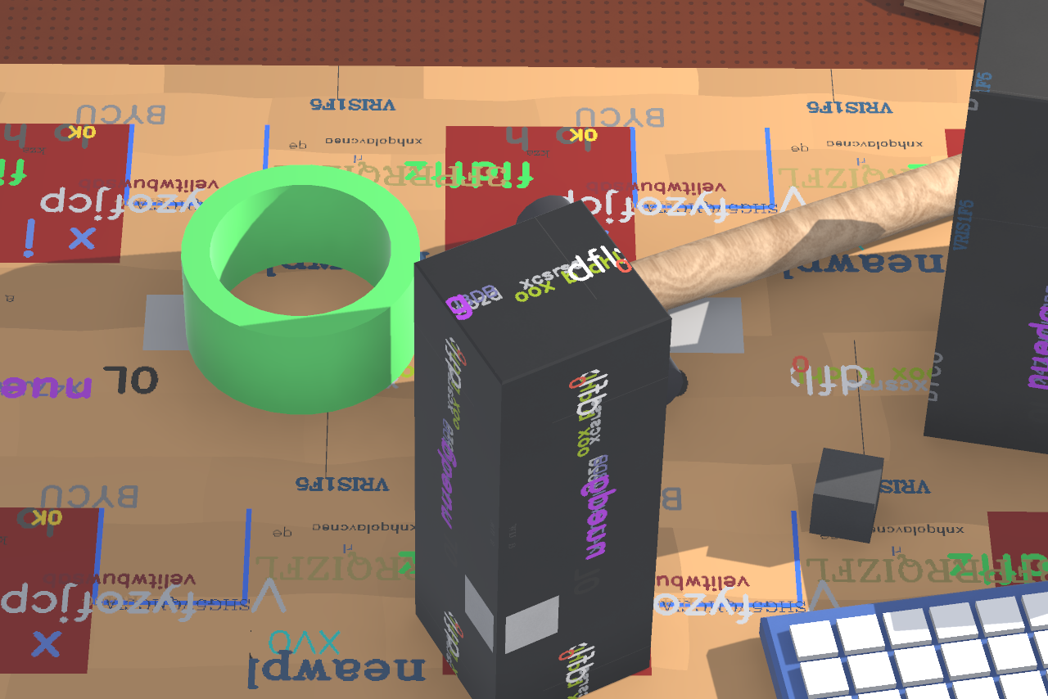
Query: Does the block at x=846, y=495 fit in 0.2 feet of space side to side? Write 1 for yes and 0 for no.
Result: 1
Query: How far into the scene is the box at x=538, y=457, counting from the camera (feet)?
Result: The camera depth at the box at x=538, y=457 is 4.9 feet.
